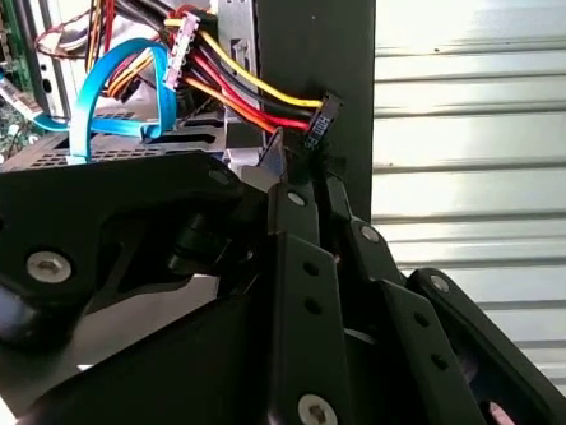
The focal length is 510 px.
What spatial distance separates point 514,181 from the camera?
0.368 metres

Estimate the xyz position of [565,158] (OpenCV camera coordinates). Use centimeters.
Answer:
(19.9, -3.8, 36.0)

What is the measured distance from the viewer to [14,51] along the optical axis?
1.016ft

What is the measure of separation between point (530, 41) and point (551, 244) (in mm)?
155

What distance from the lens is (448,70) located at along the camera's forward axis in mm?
334

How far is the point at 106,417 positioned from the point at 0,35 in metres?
0.315

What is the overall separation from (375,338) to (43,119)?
0.245 m

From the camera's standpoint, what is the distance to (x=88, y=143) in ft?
0.585

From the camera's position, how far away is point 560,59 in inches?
13.03

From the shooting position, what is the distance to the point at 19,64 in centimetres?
31.3

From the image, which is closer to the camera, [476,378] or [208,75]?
[476,378]

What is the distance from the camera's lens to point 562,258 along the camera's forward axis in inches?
15.53

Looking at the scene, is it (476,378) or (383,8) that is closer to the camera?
(476,378)

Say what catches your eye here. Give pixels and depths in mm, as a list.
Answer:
- black power plug [328, 116]: 160 mm

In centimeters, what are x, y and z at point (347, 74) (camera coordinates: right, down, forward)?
(2.1, -4.4, 16.2)

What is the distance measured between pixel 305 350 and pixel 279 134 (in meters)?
0.098

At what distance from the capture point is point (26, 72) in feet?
1.038

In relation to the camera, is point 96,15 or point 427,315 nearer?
point 427,315
